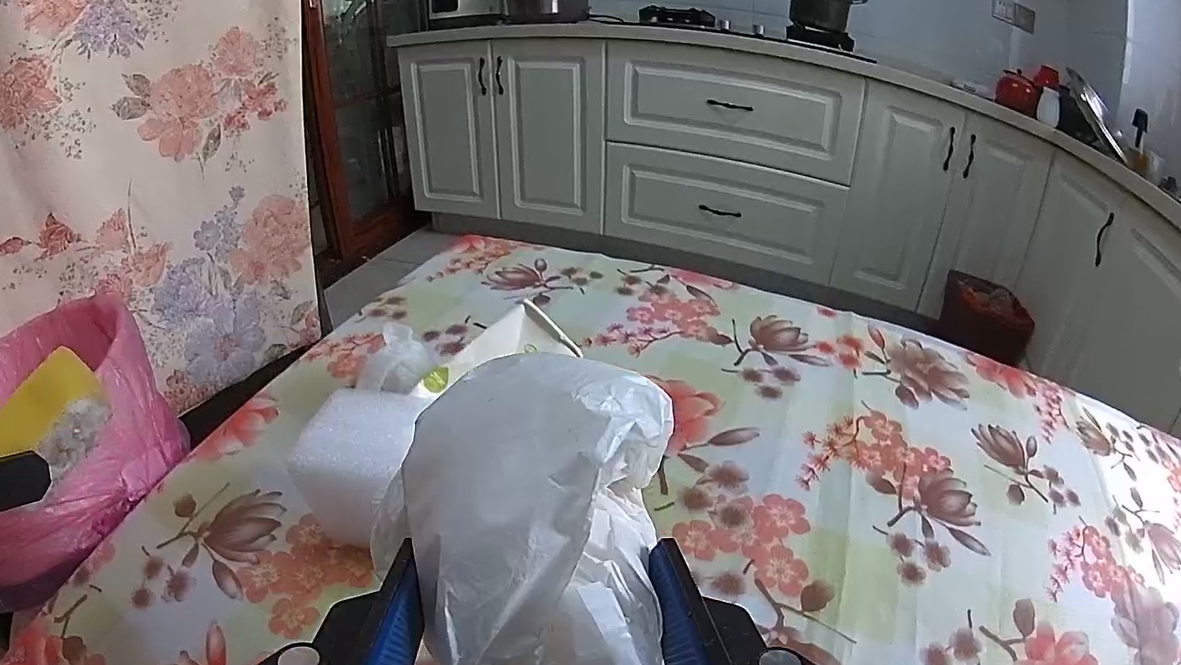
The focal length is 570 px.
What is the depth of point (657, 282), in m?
0.456
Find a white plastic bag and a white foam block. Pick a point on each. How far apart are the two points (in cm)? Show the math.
White plastic bag: at (516, 491), depth ~ 10.0 cm
White foam block: at (348, 454), depth ~ 22.9 cm
Difference across the image ~ 7.6 cm
Depth difference = 22.9 - 10.0 = 12.9 cm
Distance = sqrt(difference across the image**2 + depth difference**2) = sqrt(7.6**2 + 12.9**2) = 15.0 cm
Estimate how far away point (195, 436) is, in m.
0.611
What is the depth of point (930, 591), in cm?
22.3
